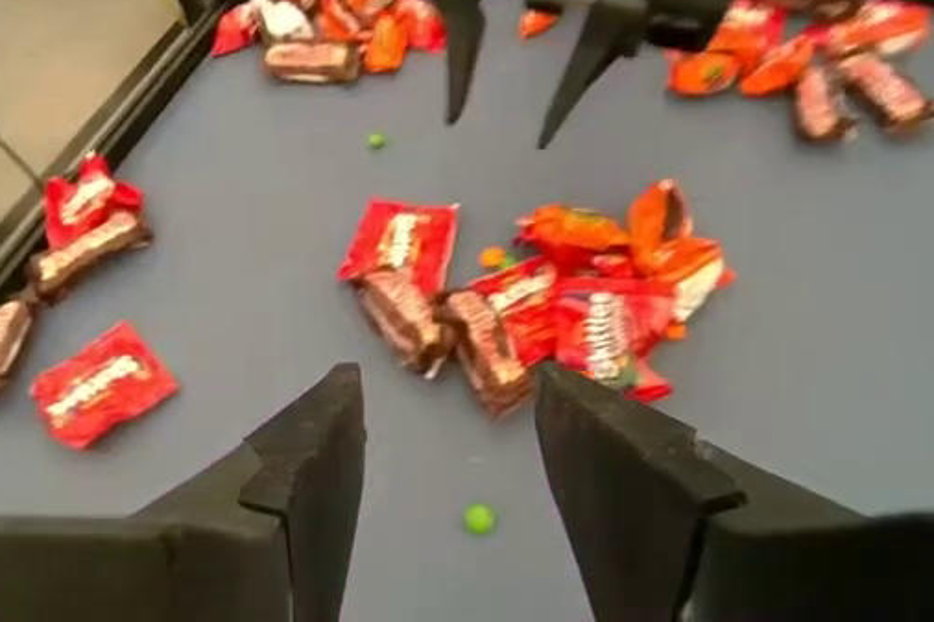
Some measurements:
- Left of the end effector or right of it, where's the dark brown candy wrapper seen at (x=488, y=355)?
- Confirmed: right.
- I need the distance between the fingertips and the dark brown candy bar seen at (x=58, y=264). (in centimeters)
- The gap is 42.3 cm.
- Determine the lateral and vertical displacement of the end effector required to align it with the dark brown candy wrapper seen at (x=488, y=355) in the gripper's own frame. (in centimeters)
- Move 4.6 cm right and 10.0 cm down.
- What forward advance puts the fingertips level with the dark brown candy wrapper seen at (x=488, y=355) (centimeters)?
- Roughly 22.6 cm ahead of the tips.
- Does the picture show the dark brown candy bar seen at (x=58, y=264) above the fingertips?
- Yes.
